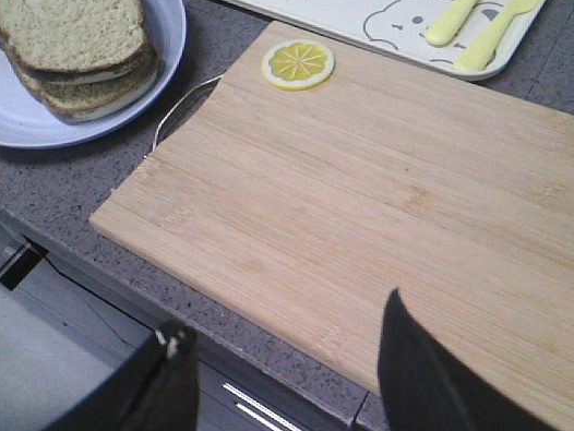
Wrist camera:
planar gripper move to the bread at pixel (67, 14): Left by 16.6 centimetres and up by 6.4 centimetres.
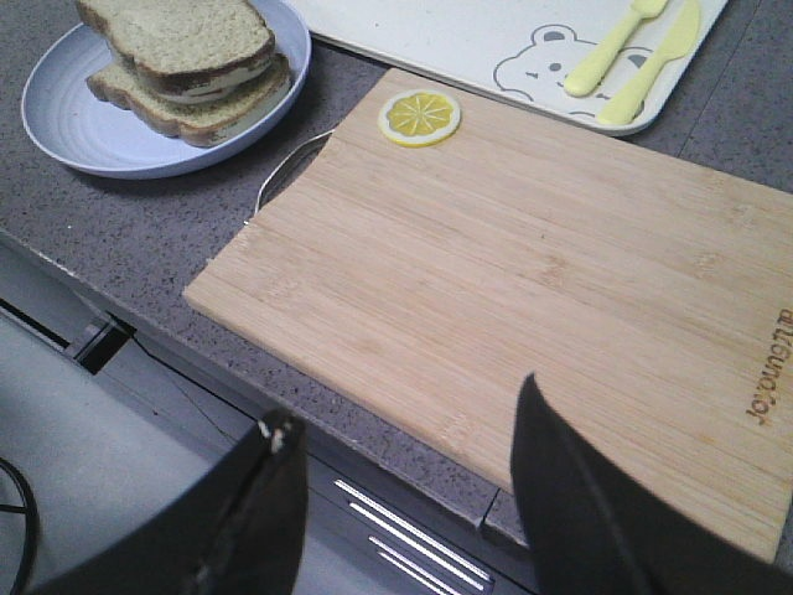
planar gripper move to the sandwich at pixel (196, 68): Left by 13.9 centimetres and up by 6.1 centimetres.
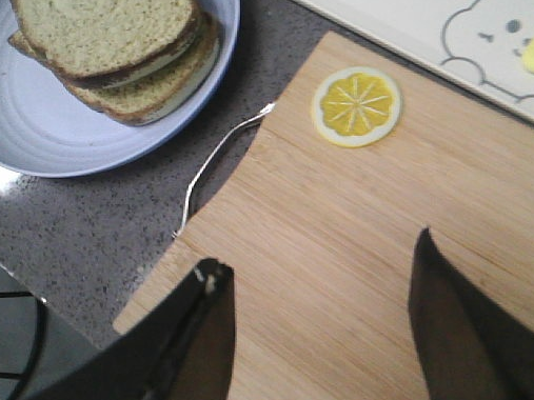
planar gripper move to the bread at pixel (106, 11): Left by 13.6 centimetres and up by 3.7 centimetres.
